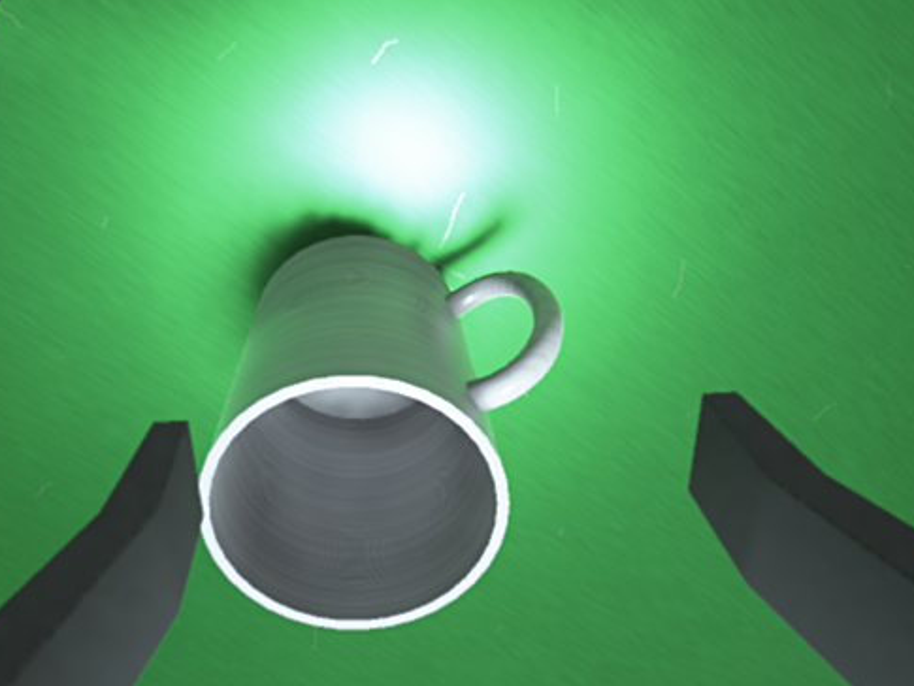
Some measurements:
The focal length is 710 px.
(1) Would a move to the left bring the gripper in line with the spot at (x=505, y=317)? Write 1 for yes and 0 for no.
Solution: 0
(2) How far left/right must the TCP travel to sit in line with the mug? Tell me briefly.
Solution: Something like 0.9 cm left.
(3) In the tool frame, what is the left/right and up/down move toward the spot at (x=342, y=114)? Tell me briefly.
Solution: Approximately 1.8 cm left and 0.9 cm up.
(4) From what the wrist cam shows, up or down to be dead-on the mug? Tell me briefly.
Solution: Direction: down.
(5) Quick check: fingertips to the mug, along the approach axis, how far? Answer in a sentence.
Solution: That'd be 15.6 cm.
